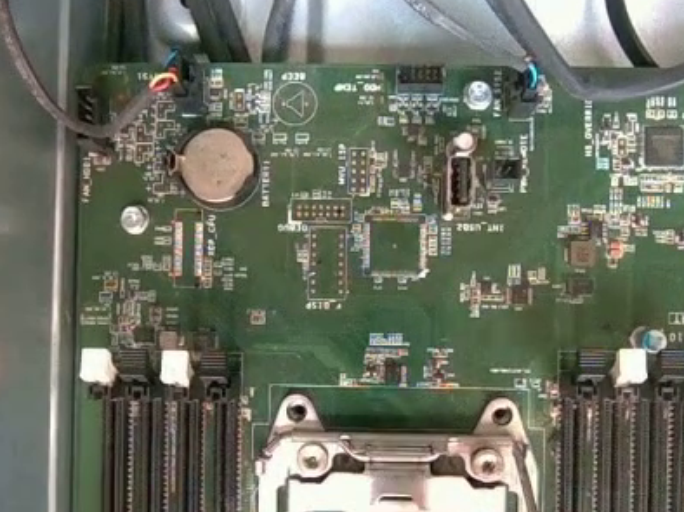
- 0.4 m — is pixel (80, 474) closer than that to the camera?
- Yes
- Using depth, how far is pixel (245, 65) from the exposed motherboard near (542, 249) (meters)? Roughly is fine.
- distance from pixel (245, 65) to the exposed motherboard near (542, 249) is roughly 0.10 m
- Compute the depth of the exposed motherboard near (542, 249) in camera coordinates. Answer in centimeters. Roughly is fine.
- In camera coordinates, the exposed motherboard near (542, 249) has a depth of 19 cm.
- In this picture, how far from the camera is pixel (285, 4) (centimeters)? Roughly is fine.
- From the viewpoint of this photo, pixel (285, 4) is 21 cm away.
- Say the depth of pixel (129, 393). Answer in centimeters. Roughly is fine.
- The camera is separated from pixel (129, 393) by 18 cm.
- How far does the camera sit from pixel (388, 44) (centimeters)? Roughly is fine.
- The depth of pixel (388, 44) is 21 cm.
